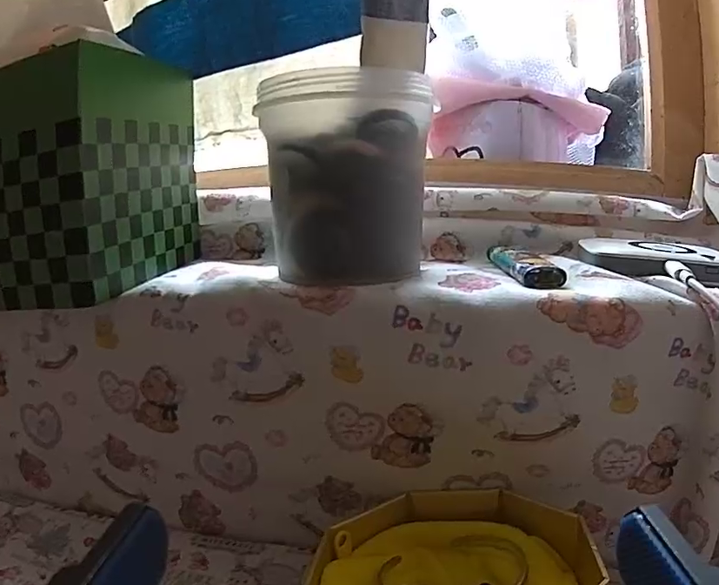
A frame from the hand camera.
Distance from camera: which is greater, pixel (x=459, y=245) or pixel (x=520, y=268)? Use a full sentence.
Comparing pixel (x=459, y=245) with pixel (x=520, y=268), the object at greater depth is pixel (x=459, y=245).
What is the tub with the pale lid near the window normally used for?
It is normally used for storing things.
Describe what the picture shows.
A checkered box, a cloudy tub with dark contents and a few small items sit on a ledge covered in teddy bear fabric by a window, with a yellow container below.
Can you tell if pixel (x=560, y=320) is closer to the camera than pixel (x=658, y=243)? Write 1 for yes and 0 for no.
1
From the camera's point of view, is the plastic jar located at (x=346, y=177) more than 0.1 m away? Write 1 for yes and 0 for no.
1
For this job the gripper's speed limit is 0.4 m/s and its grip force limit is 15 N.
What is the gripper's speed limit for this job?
The gripper's speed limit is 0.4 m/s.
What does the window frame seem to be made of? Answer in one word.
Wood
